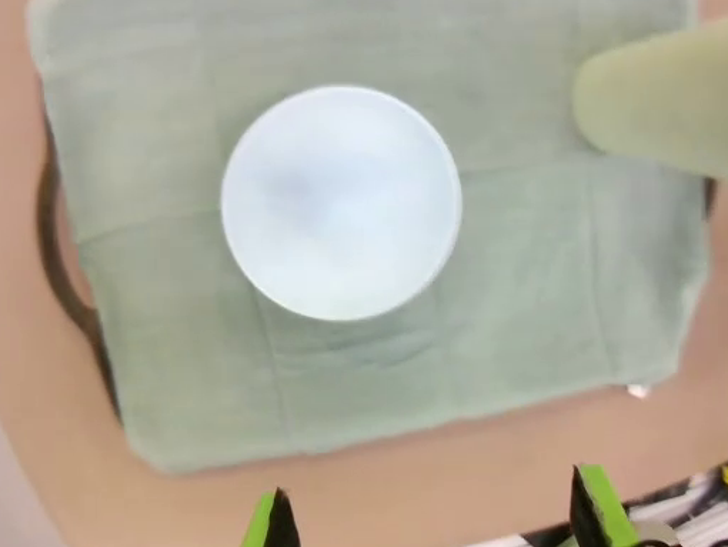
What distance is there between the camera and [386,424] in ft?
1.07

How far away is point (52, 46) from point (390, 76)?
0.19m

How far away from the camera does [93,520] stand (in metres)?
0.32

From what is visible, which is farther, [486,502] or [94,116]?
[486,502]

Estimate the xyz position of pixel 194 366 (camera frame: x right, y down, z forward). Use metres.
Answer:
(-0.100, 0.054, 0.292)

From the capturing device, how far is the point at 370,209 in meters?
0.27

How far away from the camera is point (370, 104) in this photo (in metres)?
0.26

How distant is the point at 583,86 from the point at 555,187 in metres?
0.07

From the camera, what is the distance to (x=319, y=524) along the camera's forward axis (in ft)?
1.19

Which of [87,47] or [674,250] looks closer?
[87,47]

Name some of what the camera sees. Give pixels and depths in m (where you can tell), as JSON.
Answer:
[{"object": "mat", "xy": [368, 366], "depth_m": 0.316}, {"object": "bowl", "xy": [341, 204], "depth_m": 0.267}, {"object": "tumbler", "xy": [720, 100]}]

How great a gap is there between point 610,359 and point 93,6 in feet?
1.33

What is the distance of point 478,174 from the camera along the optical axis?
29.9 cm

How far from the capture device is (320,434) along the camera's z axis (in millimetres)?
317

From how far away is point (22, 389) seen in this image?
0.28 meters

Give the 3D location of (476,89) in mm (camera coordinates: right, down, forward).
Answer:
(63, -107, 281)

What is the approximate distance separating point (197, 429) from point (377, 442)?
4.99 inches
